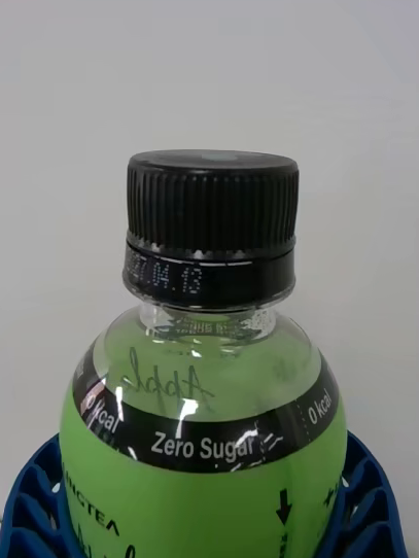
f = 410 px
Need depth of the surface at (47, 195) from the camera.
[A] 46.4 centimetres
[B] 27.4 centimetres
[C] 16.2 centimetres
B

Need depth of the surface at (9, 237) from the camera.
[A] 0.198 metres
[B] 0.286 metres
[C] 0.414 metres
B

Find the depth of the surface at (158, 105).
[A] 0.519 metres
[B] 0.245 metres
B

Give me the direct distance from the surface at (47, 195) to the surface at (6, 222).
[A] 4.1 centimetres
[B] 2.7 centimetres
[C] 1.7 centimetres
A

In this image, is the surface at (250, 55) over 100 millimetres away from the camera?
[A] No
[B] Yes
B

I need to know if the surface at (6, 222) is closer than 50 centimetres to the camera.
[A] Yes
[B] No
A

